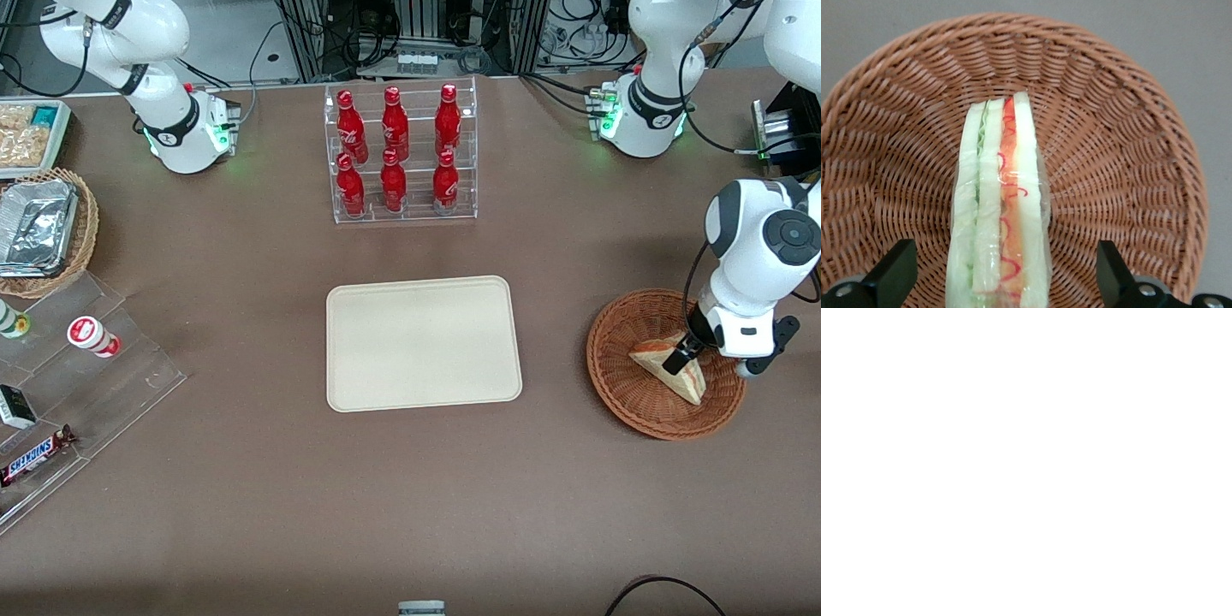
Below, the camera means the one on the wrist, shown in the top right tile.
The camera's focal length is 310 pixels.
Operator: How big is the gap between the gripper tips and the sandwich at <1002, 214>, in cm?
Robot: 1.8
